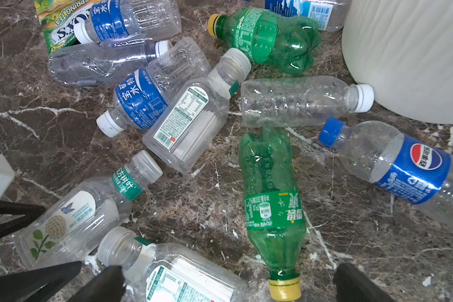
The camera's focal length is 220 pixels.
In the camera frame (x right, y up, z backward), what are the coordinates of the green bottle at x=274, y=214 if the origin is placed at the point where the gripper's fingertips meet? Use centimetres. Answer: 4.3, -0.6, -11.4
